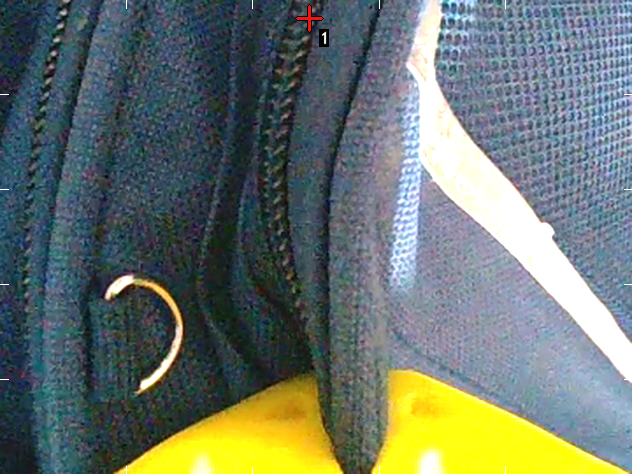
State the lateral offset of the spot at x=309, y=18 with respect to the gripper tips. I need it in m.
0.007 m to the left
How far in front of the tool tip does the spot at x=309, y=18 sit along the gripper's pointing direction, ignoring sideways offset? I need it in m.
Roughly 0.009 m
